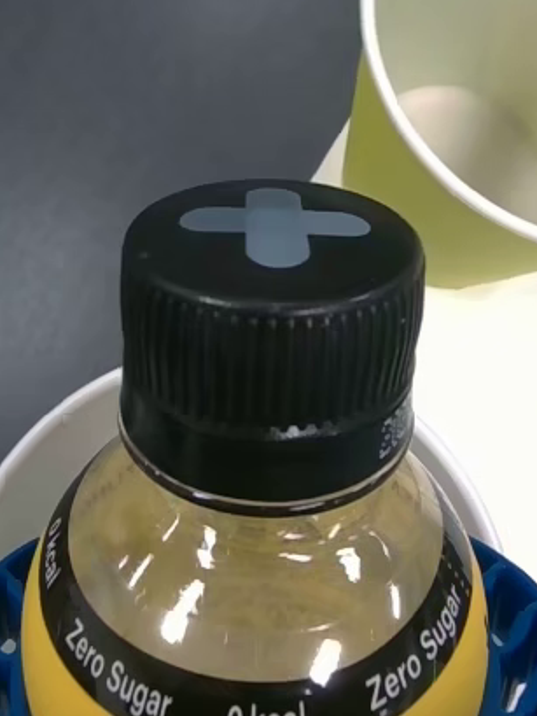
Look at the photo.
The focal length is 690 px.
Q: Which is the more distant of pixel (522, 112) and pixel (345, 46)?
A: pixel (345, 46)
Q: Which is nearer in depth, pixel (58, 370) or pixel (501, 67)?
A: pixel (501, 67)
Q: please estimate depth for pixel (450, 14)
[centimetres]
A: 40
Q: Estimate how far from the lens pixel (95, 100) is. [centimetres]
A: 126
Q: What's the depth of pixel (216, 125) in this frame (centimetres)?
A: 126
